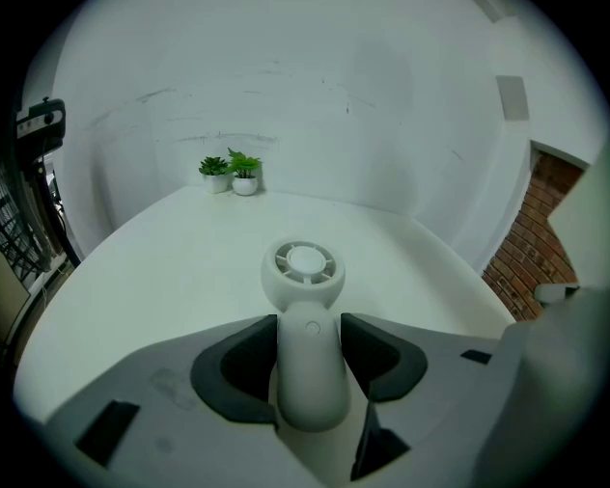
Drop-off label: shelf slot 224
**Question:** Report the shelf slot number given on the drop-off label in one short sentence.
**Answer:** The drop-off label gives shelf slot 224.

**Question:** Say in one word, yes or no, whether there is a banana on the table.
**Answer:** No

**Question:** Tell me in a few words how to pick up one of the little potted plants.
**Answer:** Grip the pot, not the leaves.

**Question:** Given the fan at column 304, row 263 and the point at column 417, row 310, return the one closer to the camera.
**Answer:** The fan at column 304, row 263

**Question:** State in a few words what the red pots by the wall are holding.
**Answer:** The pots are white; they hold green plants.

